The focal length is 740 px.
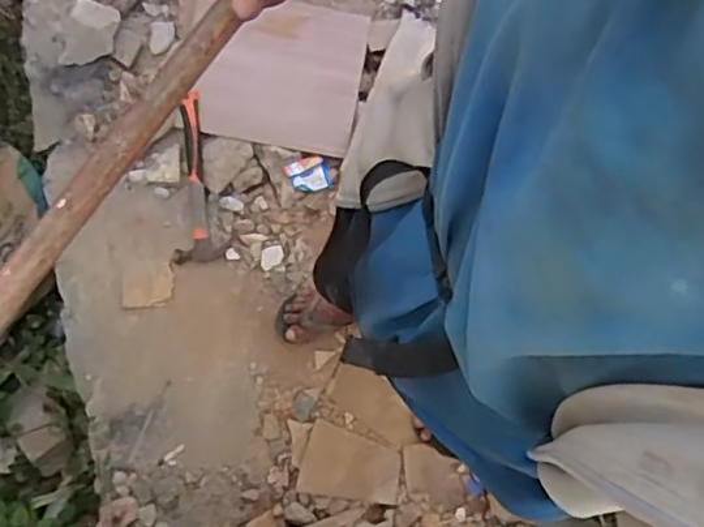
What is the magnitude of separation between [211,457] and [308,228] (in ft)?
1.597

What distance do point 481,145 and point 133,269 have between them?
1245 mm

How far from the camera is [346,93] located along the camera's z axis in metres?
1.508

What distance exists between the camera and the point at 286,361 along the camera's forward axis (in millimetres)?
1448

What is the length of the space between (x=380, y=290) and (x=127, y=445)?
103.4 centimetres

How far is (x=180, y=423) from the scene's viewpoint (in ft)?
4.652

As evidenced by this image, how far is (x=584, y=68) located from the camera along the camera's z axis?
0.226 m

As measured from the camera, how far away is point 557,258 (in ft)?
0.793

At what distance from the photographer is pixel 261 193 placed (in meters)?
1.512

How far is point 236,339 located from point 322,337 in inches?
6.73

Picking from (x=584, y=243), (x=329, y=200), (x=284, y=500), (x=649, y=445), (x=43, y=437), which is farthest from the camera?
(x=43, y=437)

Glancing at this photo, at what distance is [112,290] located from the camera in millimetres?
1448

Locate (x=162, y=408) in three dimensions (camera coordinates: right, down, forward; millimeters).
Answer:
(-366, 280, 1422)

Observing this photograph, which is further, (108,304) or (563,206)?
(108,304)

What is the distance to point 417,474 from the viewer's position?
141.1 centimetres

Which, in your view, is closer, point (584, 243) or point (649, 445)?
point (649, 445)

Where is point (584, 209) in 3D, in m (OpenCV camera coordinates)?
(0.072, -0.017, 0.227)

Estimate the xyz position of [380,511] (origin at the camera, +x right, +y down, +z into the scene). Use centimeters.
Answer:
(5.2, 46.4, 137.7)

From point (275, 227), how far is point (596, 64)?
131.1 centimetres

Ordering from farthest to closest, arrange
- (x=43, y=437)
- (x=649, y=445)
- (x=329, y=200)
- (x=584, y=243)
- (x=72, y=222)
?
(x=43, y=437), (x=329, y=200), (x=72, y=222), (x=584, y=243), (x=649, y=445)

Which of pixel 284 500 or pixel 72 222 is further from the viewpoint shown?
pixel 284 500

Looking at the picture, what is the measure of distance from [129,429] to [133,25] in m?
0.833

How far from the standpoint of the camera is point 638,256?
0.690 ft
